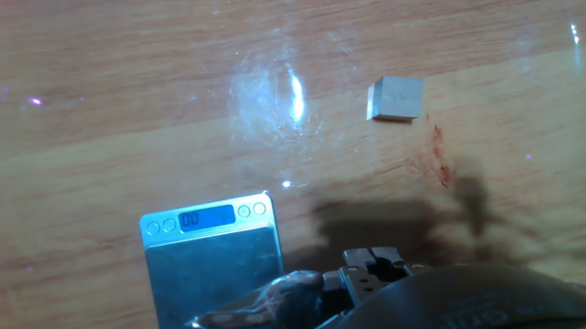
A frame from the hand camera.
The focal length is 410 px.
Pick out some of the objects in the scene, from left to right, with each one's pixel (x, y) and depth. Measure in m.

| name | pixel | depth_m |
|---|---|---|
| silver digital scale | [201, 259] | 0.328 |
| gray metal block | [390, 98] | 0.309 |

